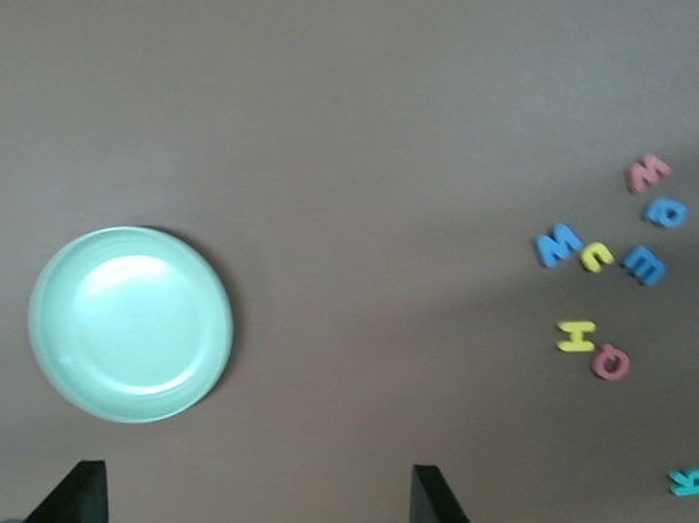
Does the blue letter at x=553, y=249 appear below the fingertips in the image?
no
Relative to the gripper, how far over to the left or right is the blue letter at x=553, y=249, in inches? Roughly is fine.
10 to the right
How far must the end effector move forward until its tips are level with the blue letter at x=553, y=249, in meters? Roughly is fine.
0.35
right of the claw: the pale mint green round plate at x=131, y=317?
no
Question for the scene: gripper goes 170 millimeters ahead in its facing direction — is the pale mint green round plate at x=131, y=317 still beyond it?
yes
